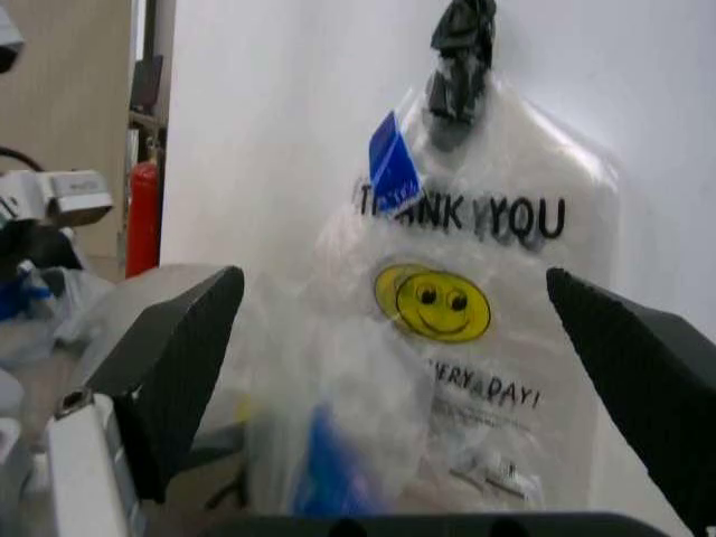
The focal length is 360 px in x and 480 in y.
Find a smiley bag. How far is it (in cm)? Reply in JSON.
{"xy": [481, 196], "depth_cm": 39.7}
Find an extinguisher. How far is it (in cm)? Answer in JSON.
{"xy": [145, 189], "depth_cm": 94.8}
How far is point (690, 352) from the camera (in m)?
0.08
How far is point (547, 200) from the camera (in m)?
0.35
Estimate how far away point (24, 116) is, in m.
1.60
